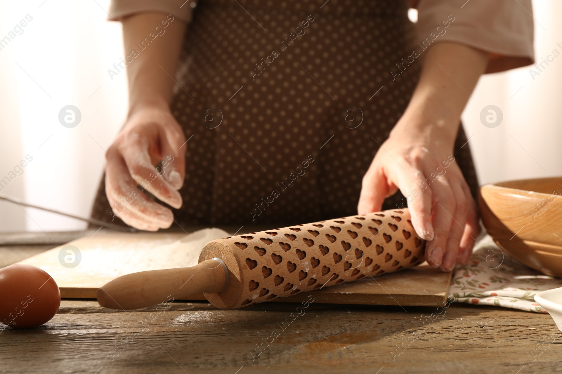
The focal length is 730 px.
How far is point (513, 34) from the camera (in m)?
0.918
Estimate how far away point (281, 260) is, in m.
0.632
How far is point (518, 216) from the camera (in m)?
0.694
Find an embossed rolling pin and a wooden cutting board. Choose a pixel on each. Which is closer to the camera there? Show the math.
Embossed rolling pin: pixel (279, 262), depth ~ 62.9 cm
Wooden cutting board: pixel (188, 248), depth ~ 79.3 cm
Depths: 62.9 < 79.3
Answer: embossed rolling pin
